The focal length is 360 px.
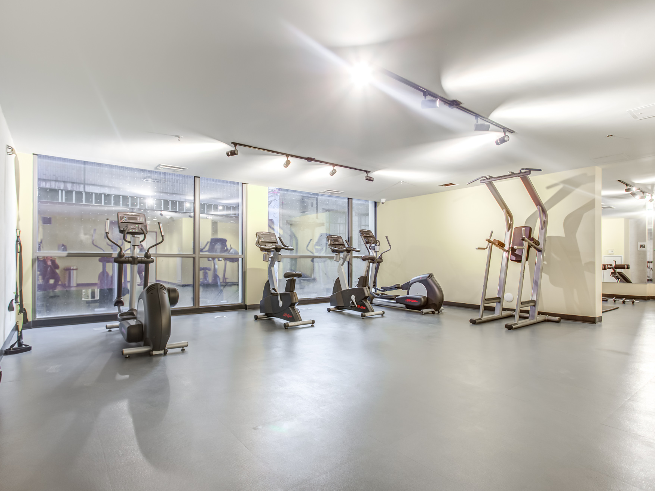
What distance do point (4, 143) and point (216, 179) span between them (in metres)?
3.51

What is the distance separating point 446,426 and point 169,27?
315 cm

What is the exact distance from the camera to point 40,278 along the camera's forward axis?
18.4ft

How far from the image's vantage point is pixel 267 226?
7690mm

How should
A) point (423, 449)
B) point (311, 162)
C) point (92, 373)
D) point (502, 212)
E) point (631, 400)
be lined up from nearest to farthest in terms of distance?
point (423, 449), point (631, 400), point (92, 373), point (311, 162), point (502, 212)

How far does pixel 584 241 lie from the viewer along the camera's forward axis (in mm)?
6000

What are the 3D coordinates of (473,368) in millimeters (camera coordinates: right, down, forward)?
(1367, 1159, 3392)

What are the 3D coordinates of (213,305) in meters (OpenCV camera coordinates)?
(-2.23, 1.17, 7.00)

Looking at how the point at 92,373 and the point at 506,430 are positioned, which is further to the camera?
the point at 92,373

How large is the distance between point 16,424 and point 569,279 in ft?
23.7

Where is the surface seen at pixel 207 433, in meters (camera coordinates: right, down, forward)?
(-0.70, 1.10, 2.09)

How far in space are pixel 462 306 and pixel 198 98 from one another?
21.2 ft

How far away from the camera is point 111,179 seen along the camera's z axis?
625 centimetres

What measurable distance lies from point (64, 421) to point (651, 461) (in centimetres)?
331

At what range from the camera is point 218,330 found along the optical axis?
517 cm

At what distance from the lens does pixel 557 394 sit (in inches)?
108

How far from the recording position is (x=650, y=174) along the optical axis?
20.3 feet

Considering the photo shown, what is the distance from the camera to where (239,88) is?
10.8 feet

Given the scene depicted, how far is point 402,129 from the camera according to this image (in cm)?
429

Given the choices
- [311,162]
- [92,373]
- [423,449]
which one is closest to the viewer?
[423,449]

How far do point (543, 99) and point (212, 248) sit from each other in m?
5.87

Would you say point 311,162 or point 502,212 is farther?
point 502,212

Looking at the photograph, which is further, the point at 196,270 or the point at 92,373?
the point at 196,270
